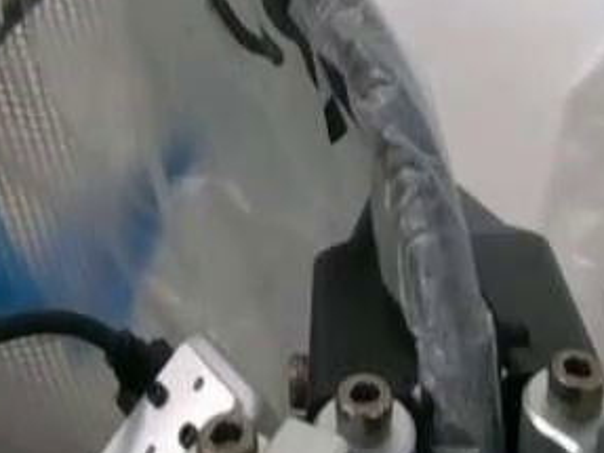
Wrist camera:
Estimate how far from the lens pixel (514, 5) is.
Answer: 16 inches
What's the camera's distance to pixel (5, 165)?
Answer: 8 inches
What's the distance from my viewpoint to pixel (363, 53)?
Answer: 4 inches
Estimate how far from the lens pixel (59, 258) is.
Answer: 8 inches
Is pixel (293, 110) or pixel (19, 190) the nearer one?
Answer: pixel (293, 110)
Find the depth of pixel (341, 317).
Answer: 4 inches
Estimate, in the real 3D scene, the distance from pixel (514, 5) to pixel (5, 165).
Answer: 12 inches
